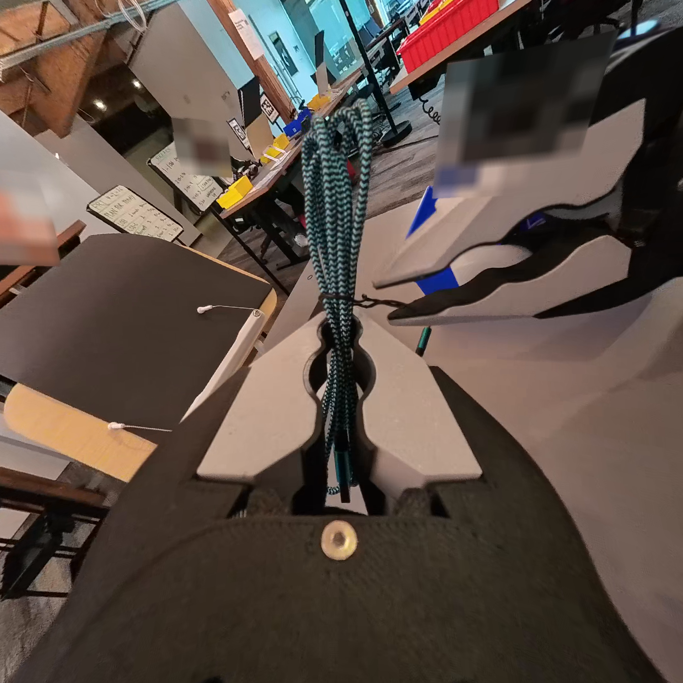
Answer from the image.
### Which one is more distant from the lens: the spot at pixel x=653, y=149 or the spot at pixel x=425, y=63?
spot at pixel x=425, y=63

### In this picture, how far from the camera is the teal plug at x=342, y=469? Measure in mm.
139

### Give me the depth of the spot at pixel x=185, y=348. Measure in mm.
421

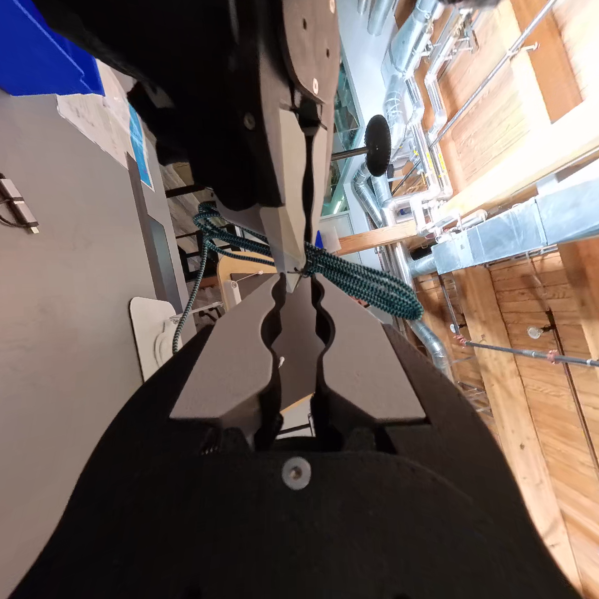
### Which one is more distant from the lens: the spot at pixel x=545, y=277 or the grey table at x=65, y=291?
spot at pixel x=545, y=277

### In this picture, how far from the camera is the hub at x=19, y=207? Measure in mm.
276

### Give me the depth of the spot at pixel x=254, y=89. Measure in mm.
97

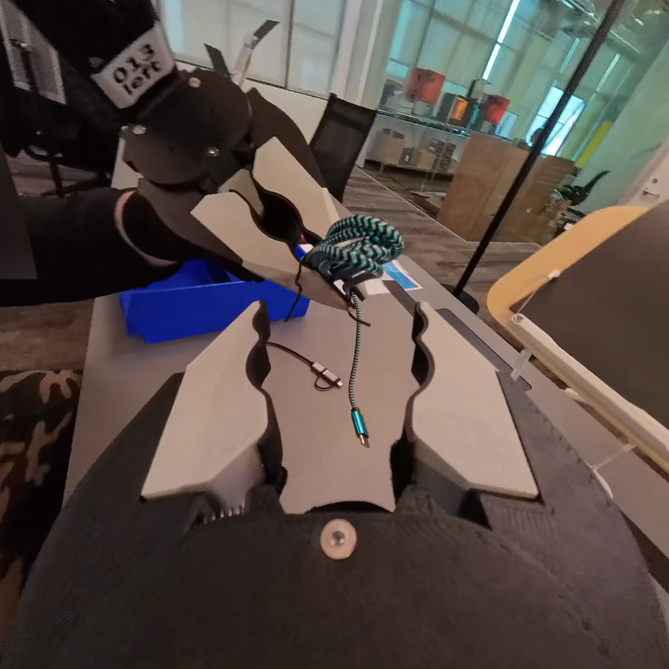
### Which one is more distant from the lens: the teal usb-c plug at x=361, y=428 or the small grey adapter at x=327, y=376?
small grey adapter

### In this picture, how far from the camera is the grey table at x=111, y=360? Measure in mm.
421

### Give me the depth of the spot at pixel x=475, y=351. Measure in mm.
98

